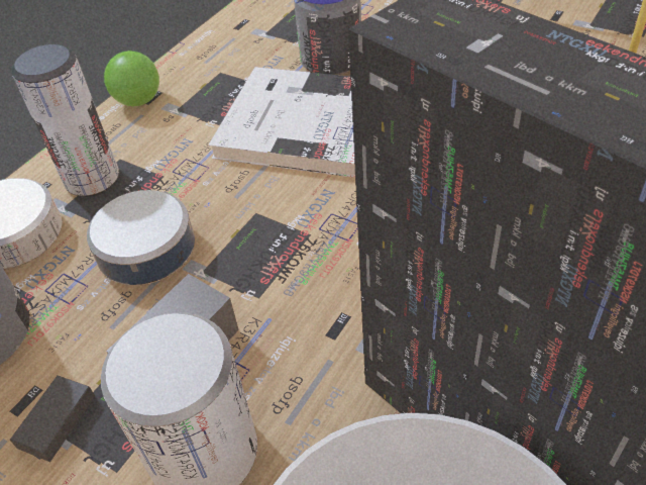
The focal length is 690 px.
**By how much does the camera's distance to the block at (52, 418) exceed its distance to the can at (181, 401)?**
10.7 cm

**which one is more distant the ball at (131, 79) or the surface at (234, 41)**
the surface at (234, 41)

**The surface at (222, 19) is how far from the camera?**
85.2 cm

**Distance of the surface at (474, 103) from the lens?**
25.5 cm

